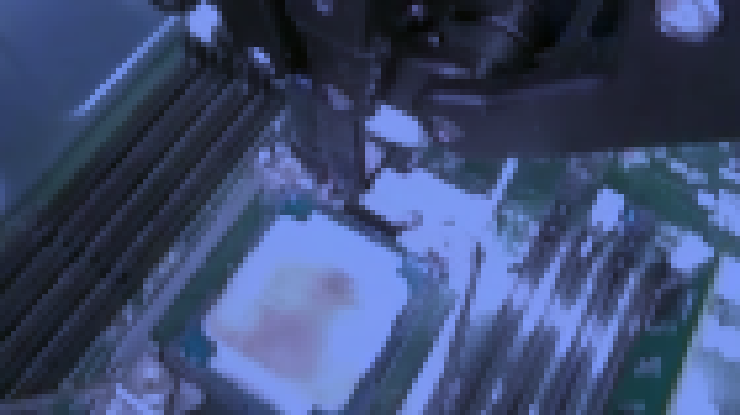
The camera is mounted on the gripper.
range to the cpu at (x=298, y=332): 18.1 cm.
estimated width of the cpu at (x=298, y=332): 4.7 cm.
